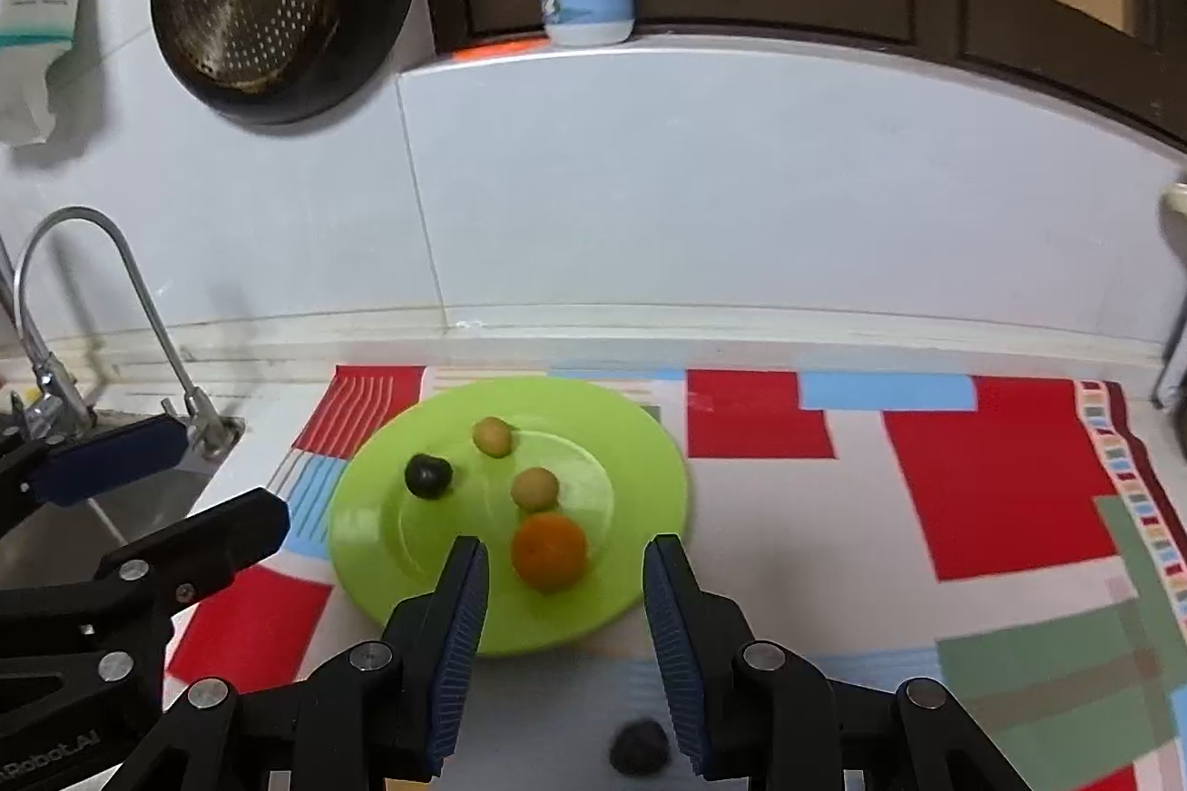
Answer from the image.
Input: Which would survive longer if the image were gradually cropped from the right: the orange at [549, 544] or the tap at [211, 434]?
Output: The tap
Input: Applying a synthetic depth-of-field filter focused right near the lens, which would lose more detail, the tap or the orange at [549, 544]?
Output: The tap
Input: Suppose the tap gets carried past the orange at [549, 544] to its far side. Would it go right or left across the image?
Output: Right
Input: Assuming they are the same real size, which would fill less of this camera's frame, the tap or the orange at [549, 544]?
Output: The tap
